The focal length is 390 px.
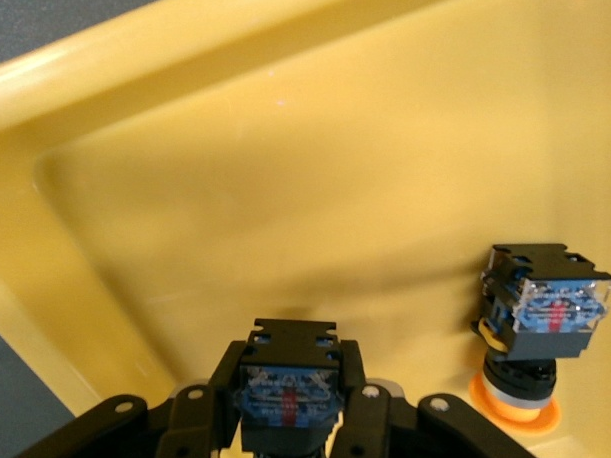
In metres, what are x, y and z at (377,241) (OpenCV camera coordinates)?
(0.030, 0.005, 0.164)

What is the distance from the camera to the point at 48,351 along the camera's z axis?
0.139 metres

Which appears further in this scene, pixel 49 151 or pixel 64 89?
pixel 49 151

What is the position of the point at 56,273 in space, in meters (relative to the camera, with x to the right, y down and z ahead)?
(-0.092, 0.016, 0.143)

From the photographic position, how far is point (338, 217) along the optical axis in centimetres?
15.8

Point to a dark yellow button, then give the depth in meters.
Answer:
(288,390), 0.123 meters

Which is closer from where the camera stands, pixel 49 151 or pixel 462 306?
pixel 49 151

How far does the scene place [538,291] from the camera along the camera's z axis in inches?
5.69

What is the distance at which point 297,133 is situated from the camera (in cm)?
14.3

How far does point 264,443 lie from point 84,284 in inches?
3.61

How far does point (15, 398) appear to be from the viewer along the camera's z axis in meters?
0.195

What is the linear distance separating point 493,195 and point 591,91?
5.0 centimetres

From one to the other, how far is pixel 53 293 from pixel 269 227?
0.083m

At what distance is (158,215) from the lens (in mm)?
153

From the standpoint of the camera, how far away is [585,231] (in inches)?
6.60

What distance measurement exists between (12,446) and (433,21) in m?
0.286

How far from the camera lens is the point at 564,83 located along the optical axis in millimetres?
140

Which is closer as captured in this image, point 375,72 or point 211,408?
point 211,408
